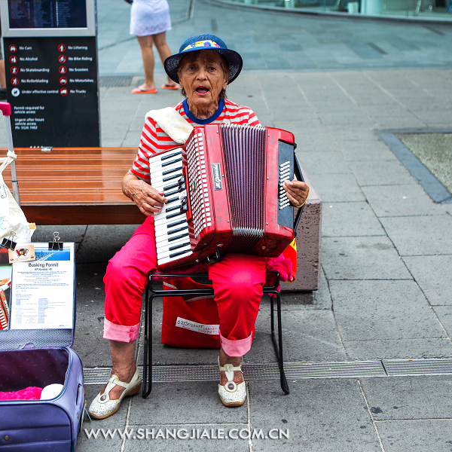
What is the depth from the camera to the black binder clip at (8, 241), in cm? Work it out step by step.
Edges: (11, 231), (11, 250)
True span across the view ≈ 8.1 cm
Apparent span = 250 − 231 = 19 px
Focal length ≈ 610 px
Distance from the camera = focal length × true span / apparent span = 610 × 8.1 / 19 = 260.1 cm
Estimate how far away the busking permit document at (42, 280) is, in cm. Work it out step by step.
Edges: (42, 242), (42, 328)
True span across the view ≈ 36.9 cm
Apparent span = 328 − 242 = 86 px
Distance from the camera = focal length × true span / apparent span = 610 × 36.9 / 86 = 261.7 cm
